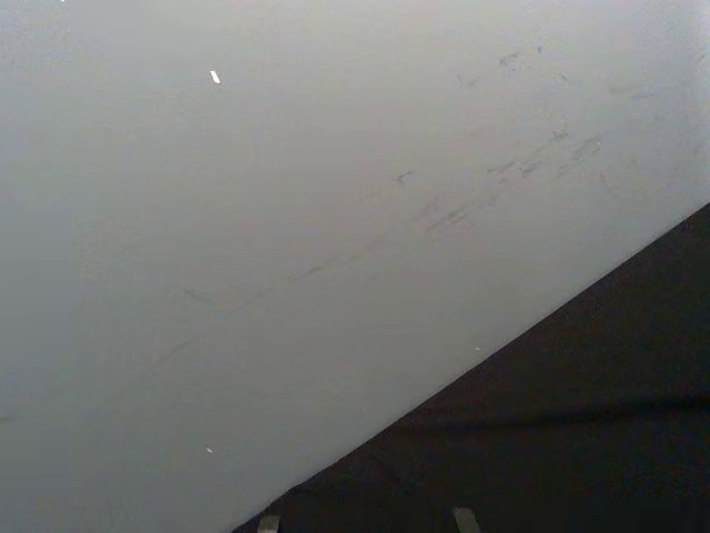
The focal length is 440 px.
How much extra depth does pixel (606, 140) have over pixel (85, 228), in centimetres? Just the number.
16.1
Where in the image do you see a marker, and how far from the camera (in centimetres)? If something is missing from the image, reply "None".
None
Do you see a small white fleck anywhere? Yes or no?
yes
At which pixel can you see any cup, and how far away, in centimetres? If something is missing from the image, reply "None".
None
